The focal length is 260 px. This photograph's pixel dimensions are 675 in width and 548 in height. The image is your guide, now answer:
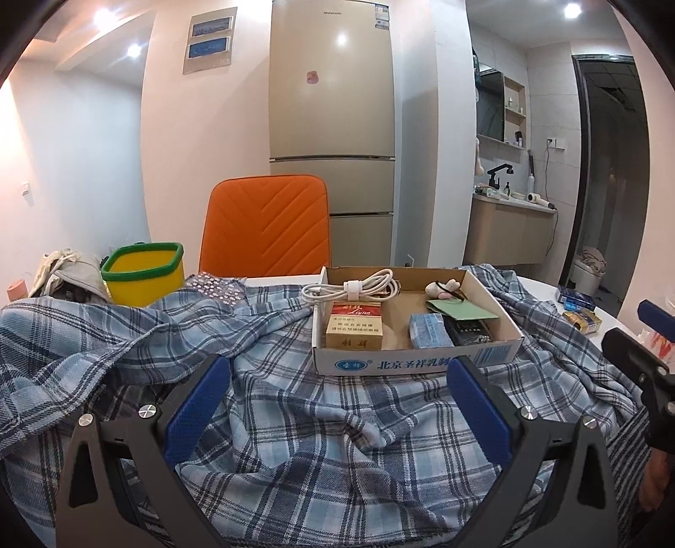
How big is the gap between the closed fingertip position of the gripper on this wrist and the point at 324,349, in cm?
11.3

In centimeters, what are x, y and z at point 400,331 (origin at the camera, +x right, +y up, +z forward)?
(8.1, -6.4, 31.9)

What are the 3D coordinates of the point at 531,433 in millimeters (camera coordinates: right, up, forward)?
(57, -44, 49)

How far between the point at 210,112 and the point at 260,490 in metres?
1.70

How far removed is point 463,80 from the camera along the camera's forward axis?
90.4 centimetres

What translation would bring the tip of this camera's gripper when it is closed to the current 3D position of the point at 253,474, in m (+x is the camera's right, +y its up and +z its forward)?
(-0.058, -0.101, 0.007)

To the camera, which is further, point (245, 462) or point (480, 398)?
point (245, 462)

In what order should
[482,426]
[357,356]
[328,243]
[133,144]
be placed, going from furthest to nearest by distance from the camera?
[133,144] → [328,243] → [357,356] → [482,426]

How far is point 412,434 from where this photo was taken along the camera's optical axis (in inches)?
7.42

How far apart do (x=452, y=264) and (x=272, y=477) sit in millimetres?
1418

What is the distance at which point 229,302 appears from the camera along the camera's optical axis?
0.36m

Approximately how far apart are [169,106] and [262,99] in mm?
614

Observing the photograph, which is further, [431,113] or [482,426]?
[431,113]

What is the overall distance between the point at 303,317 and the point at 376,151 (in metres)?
0.88

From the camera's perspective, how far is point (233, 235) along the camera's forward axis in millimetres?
655

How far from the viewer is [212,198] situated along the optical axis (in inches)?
25.33

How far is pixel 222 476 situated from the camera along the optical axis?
0.433 feet

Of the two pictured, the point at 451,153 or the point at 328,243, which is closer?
the point at 328,243

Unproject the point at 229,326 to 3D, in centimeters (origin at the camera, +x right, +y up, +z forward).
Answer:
(-13.4, -5.7, 30.3)

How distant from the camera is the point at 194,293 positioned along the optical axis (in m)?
0.34

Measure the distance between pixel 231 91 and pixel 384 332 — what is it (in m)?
1.60

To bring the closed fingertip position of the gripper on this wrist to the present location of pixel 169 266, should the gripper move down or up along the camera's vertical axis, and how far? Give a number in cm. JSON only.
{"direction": "up", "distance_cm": 5.6}

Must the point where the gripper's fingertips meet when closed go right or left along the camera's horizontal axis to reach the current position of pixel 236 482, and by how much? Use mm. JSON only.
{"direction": "left", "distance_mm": 69}

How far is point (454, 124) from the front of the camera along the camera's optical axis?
3.331ft

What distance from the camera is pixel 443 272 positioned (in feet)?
1.30

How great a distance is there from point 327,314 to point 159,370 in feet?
0.72

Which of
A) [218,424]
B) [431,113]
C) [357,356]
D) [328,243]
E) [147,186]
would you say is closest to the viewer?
[218,424]
